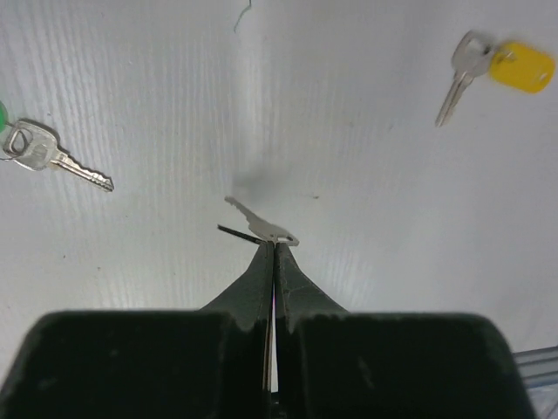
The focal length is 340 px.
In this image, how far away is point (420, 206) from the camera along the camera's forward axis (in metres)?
0.243

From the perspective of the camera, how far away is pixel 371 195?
23.0 centimetres

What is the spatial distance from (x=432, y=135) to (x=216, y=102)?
136 millimetres

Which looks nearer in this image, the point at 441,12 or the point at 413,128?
the point at 441,12

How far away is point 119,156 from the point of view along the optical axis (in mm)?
182

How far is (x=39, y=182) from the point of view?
0.180m

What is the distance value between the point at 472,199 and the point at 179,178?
0.208m

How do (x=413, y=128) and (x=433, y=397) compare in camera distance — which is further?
(x=413, y=128)

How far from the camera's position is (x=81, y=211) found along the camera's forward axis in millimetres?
192

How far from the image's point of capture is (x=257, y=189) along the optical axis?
21.0cm

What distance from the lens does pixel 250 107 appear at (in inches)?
7.25

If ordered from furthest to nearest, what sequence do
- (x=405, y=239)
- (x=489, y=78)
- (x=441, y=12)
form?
(x=405, y=239), (x=489, y=78), (x=441, y=12)

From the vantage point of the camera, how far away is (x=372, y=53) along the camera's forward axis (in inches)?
7.23

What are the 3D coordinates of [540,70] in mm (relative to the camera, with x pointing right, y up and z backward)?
(163, 87, -209)

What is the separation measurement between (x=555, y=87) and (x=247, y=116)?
7.91 inches

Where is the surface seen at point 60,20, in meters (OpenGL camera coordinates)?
(-0.096, 0.084, -0.148)

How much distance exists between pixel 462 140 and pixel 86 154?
0.228m
